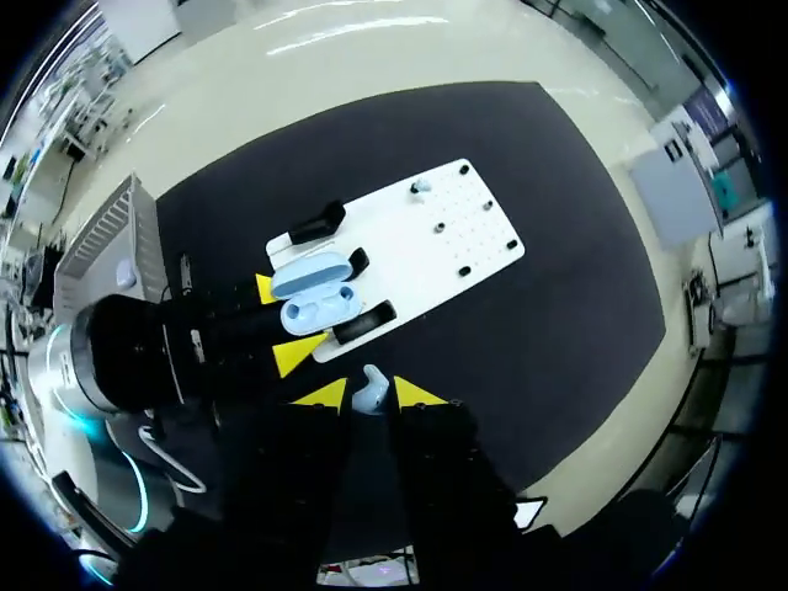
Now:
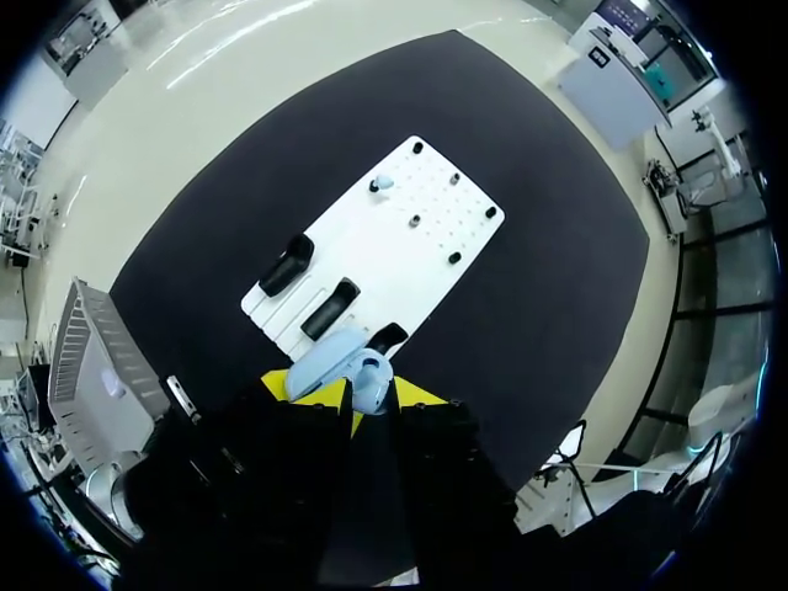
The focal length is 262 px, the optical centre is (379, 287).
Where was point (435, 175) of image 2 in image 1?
[471, 197]
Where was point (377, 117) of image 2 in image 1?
[438, 135]
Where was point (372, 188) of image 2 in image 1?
[412, 189]
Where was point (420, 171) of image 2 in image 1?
[459, 189]
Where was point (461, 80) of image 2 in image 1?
[524, 126]
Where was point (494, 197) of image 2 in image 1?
[519, 233]
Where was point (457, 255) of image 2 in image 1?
[467, 269]
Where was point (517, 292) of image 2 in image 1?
[515, 325]
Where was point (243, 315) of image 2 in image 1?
[264, 255]
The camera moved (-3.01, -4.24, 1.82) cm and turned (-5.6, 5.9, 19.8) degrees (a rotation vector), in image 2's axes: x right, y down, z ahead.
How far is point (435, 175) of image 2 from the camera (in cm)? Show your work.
Same point in image 1: (471, 197)
Lens distortion: too large to triangulate
Depth by eye ≈ 29.2 cm
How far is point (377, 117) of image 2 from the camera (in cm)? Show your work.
Same point in image 1: (438, 135)
Lens distortion: too large to triangulate
Depth by eye ≈ 30.0 cm
